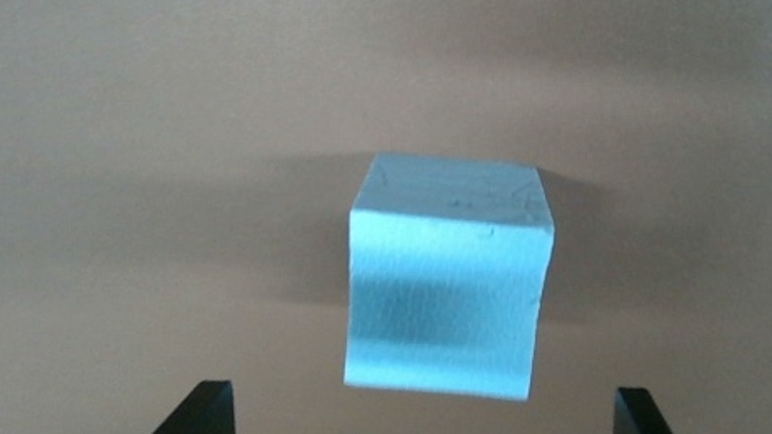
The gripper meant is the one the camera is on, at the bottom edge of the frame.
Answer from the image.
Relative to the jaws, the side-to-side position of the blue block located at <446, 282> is 0.2 inches right.
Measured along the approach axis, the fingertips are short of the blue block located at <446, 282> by 0.9 inches.
